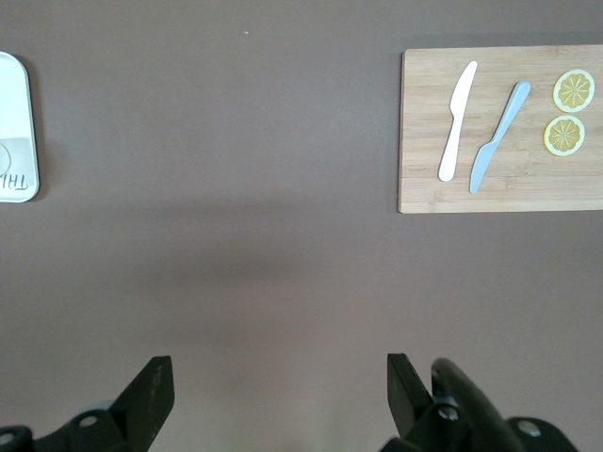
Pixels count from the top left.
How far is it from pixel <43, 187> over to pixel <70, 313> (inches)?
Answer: 8.3
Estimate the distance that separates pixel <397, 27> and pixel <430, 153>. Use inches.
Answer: 7.4
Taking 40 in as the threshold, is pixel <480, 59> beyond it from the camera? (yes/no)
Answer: No.
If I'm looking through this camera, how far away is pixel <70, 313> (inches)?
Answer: 23.9
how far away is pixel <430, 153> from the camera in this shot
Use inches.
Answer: 21.5
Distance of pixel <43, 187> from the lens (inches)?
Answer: 22.4
